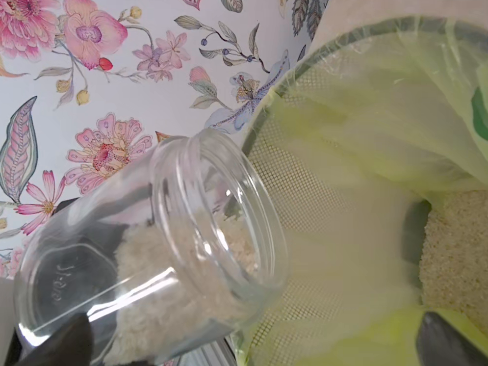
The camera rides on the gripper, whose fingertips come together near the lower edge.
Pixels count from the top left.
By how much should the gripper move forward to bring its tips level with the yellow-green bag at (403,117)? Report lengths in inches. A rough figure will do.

approx. 7 inches

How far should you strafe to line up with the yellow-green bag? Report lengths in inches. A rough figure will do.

right 4 inches

